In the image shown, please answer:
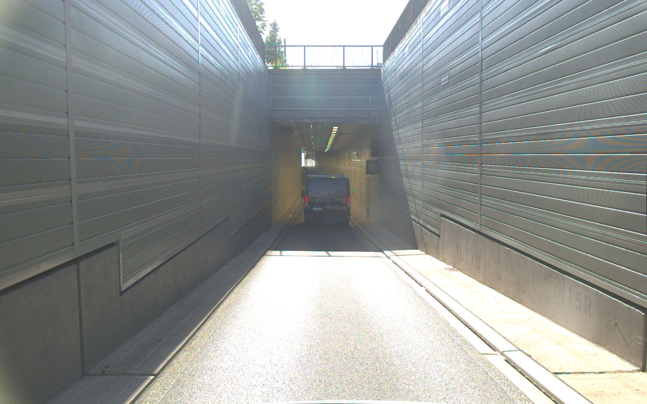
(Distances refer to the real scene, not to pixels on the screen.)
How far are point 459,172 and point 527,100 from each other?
3.68 metres

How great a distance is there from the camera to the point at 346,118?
24.3 metres

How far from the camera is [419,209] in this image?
15261 mm

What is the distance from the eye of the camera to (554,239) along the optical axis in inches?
263

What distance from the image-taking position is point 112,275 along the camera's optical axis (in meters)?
5.14

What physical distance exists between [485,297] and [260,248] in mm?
7954

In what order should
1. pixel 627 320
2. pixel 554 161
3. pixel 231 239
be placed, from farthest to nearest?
pixel 231 239 > pixel 554 161 > pixel 627 320

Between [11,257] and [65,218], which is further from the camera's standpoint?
[65,218]

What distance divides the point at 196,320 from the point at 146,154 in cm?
195

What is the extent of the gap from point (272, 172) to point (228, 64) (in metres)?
12.6

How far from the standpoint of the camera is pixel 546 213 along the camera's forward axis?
690 centimetres

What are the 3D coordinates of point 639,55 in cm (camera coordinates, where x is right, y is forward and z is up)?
(279, 489, 123)

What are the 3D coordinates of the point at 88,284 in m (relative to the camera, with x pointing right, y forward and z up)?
(-2.06, 4.65, -0.70)

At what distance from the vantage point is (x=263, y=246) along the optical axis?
15400mm

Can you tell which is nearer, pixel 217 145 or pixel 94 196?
pixel 94 196

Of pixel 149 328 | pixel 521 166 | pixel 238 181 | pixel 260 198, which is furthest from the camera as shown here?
pixel 260 198

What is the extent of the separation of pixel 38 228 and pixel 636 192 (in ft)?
16.4

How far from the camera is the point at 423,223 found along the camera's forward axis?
1488cm

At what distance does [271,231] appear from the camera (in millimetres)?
20461

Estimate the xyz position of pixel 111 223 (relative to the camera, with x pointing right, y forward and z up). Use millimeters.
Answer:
(-2083, 5201, -223)

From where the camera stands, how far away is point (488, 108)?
30.0ft

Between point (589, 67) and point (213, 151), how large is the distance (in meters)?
6.80

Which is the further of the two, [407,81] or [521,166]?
[407,81]
